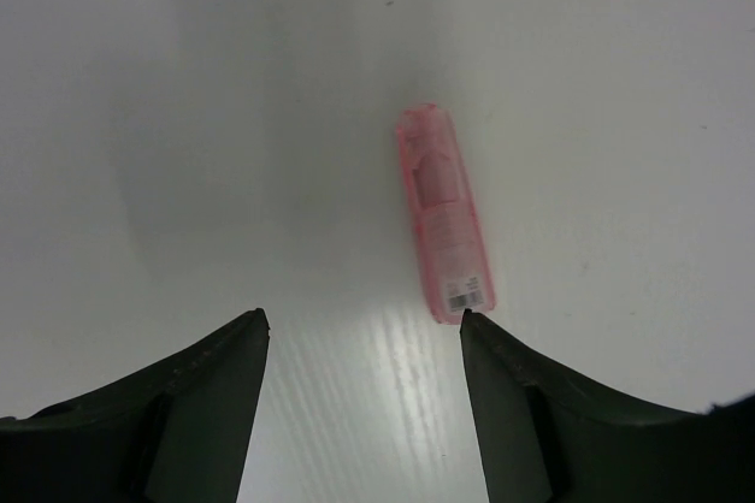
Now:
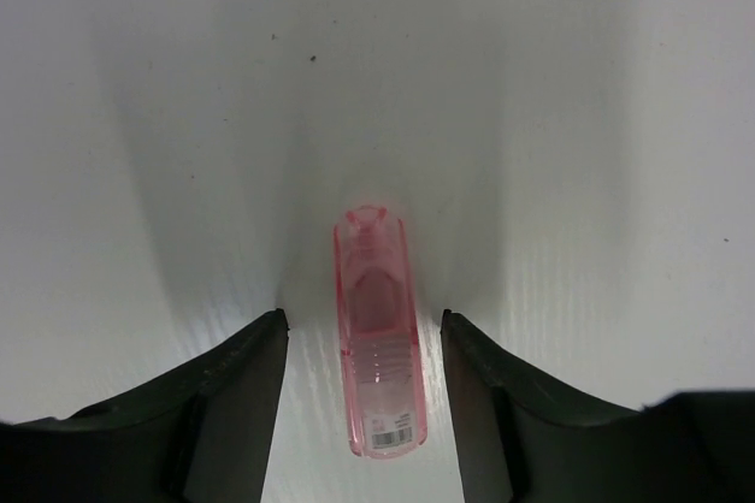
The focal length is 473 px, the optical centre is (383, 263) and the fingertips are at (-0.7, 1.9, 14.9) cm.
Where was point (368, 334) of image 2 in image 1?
[435, 207]
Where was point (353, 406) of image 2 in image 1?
[427, 277]
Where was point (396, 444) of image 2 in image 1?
[470, 306]
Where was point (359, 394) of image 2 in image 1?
[433, 261]
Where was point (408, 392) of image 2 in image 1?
[474, 257]
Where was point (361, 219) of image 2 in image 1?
[419, 114]
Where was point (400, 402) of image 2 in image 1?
[468, 266]
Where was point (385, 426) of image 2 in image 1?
[459, 289]
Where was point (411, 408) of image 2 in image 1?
[478, 272]
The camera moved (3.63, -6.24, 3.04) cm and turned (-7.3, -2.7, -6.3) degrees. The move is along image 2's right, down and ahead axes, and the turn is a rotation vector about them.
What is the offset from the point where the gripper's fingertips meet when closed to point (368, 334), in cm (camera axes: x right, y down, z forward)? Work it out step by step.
Match in image 1: (435, 207)
Lens distortion: small
Without the rotation = (435, 207) rotated by (7.3, 2.7, 6.3) degrees = (469, 152)
Disparity in y = 152 - 334 = -182 px
Pixels from centre = 152 - 263 = -111 px
Depth = (focal length · move down - pixels from centre · move ahead) / disparity = (473 · (-6.24) - (-111) · 3.04) / (-182) = (-2951.52 - (-337.44)) / (-182) = -2614.08 / (-182) = 14.4 cm
Right of the camera = (x - centre x) · depth / focal length = (368 - 383) · 14.4 / 473 = -0.5 cm
Down from the camera = (y - centre y) · depth / focal length = (334 - 263) · 14.4 / 473 = 2.2 cm
Offset = (right, down, depth) - fingertips = (-0.5, 2.2, 14.4) - (-0.7, 1.9, 14.9) = (0.2, 0.3, -0.5) cm
Between the fingers? yes
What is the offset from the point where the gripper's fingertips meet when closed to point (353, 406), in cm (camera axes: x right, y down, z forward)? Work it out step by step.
Match in image 1: (427, 277)
Lens distortion: small
Without the rotation = (427, 277) rotated by (7.3, 2.7, 6.3) degrees = (451, 223)
Disparity in y = 223 - 406 = -183 px
Pixels from centre = 223 - 263 = -40 px
Depth = (focal length · move down - pixels from centre · move ahead) / disparity = (473 · (-6.24) - (-40) · 3.04) / (-183) = (-2951.52 - (-121.6)) / (-183) = -2829.92 / (-183) = 15.5 cm
Right of the camera = (x - centre x) · depth / focal length = (353 - 383) · 15.5 / 473 = -1.0 cm
Down from the camera = (y - centre y) · depth / focal length = (406 - 263) · 15.5 / 473 = 4.7 cm
Offset = (right, down, depth) - fingertips = (-1.0, 4.7, 15.5) - (-0.7, 1.9, 14.9) = (-0.3, 2.8, 0.6) cm
Between the fingers? no
